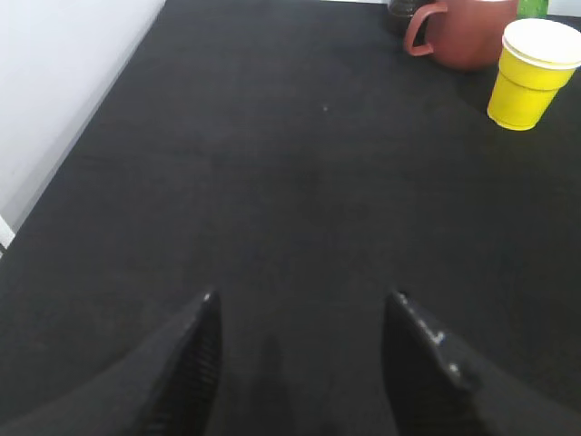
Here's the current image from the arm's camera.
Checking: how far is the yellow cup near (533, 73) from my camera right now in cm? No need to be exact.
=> 39 cm
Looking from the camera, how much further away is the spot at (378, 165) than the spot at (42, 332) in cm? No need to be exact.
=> 10 cm
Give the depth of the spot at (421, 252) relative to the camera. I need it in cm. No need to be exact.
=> 33 cm
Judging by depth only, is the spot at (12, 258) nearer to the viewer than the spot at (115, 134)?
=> yes
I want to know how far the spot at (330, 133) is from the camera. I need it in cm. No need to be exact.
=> 42 cm
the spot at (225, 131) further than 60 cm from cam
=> no
